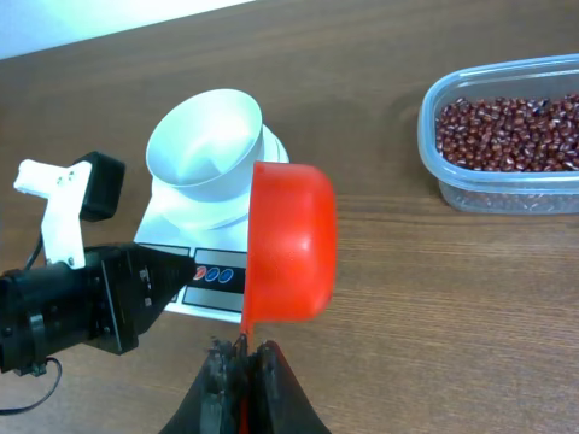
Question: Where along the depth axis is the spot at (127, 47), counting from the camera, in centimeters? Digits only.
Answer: 67.1

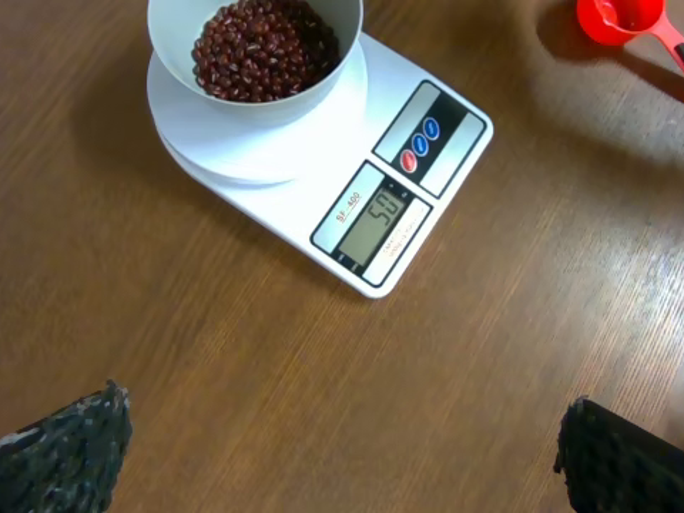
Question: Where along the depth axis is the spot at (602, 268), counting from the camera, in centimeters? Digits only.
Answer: 31.6

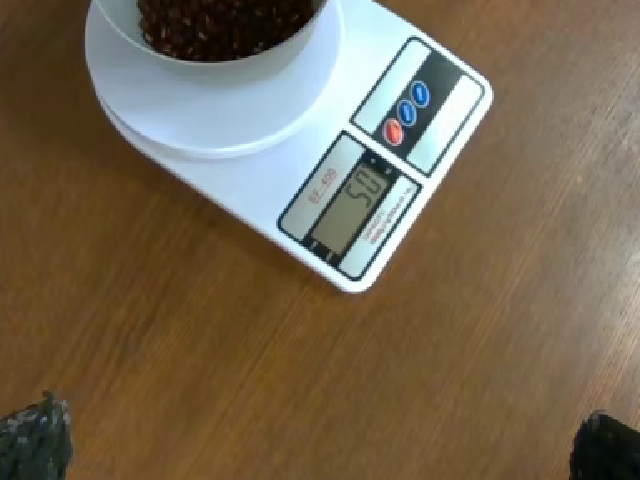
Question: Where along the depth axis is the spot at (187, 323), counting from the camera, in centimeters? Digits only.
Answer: 30.4

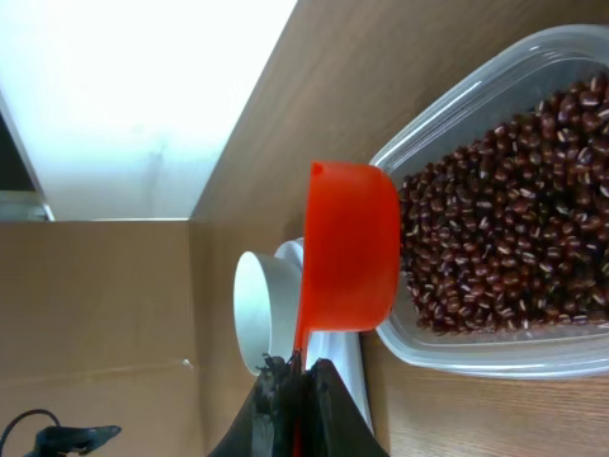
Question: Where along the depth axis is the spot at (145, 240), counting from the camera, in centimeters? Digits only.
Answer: 120.2

